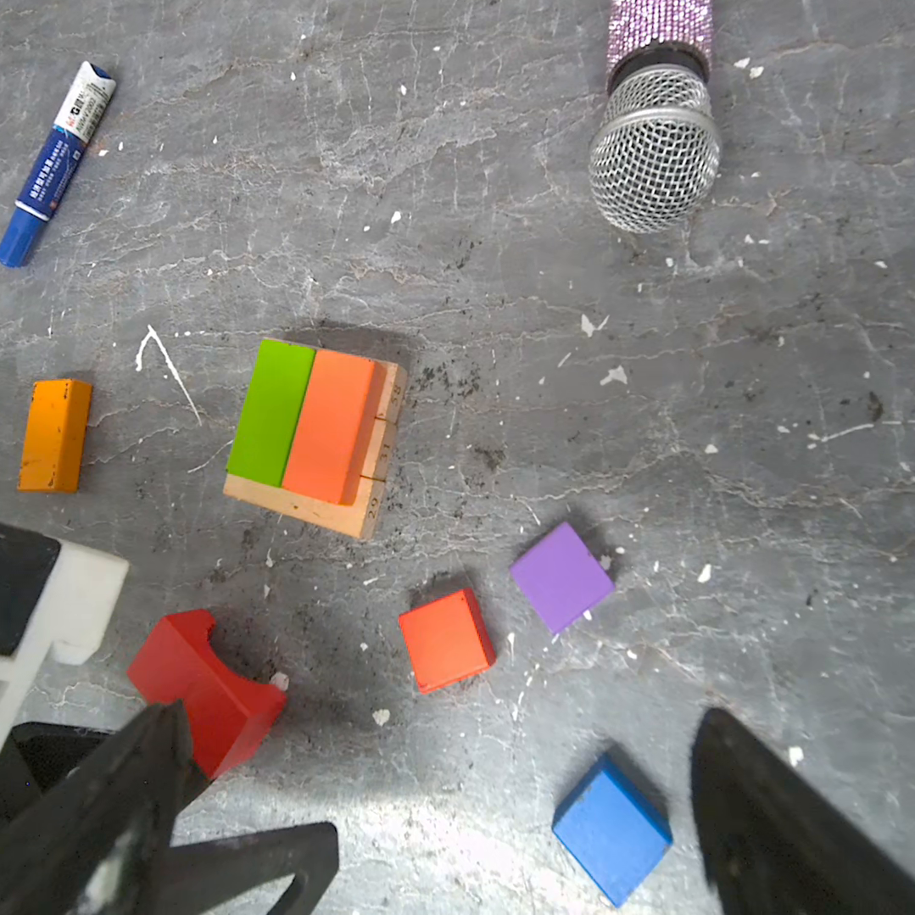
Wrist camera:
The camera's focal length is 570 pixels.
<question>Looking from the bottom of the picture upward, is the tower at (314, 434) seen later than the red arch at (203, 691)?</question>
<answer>yes</answer>
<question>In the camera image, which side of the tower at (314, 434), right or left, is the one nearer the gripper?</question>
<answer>right</answer>
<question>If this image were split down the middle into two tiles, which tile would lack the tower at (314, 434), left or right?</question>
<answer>right</answer>
